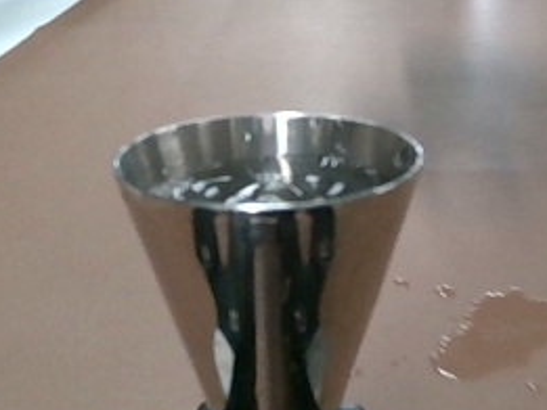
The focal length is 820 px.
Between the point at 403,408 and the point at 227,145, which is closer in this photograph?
the point at 227,145

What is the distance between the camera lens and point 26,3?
1216 millimetres

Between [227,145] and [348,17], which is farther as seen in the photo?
[348,17]

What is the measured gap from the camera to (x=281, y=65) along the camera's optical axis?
863 mm

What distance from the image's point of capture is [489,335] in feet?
1.395

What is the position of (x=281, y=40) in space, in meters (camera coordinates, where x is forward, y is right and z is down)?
(0.947, 0.011, -0.193)

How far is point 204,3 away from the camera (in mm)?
1139

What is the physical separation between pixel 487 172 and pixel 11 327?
350 mm

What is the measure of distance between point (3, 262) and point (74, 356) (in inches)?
4.70

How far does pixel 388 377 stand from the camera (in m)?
0.400

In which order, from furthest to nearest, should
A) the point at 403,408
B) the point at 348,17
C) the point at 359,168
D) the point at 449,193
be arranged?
the point at 348,17 → the point at 449,193 → the point at 403,408 → the point at 359,168

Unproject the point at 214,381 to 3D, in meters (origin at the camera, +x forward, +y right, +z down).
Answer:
(0.121, -0.008, 0.026)

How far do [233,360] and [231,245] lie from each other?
0.066 feet

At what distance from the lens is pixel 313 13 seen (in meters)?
1.057

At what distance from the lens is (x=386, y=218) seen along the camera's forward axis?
0.355 feet

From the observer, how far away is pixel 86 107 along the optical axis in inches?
30.30

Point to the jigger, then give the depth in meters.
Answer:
[267, 270], 0.105 meters

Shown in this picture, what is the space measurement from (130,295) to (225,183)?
1.150 ft
